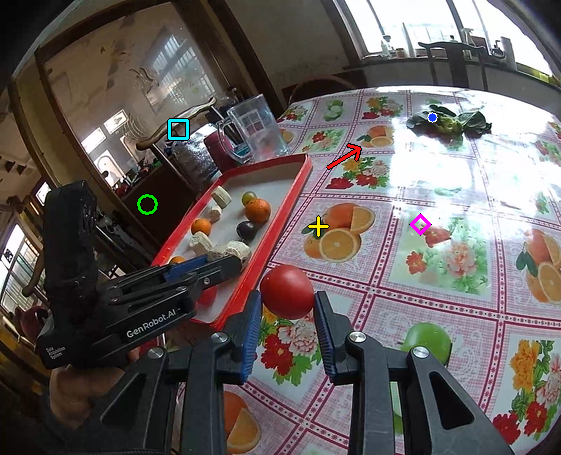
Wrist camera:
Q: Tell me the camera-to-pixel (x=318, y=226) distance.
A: approx. 25.6 cm
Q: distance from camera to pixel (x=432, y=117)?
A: approx. 29.0 cm
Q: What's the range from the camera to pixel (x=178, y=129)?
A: approx. 72.5 cm
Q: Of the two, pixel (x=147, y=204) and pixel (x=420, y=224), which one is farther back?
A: pixel (x=147, y=204)
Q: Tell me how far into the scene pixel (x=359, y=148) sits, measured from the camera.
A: approx. 35.2 cm
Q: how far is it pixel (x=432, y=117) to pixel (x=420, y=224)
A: approx. 27.4 cm
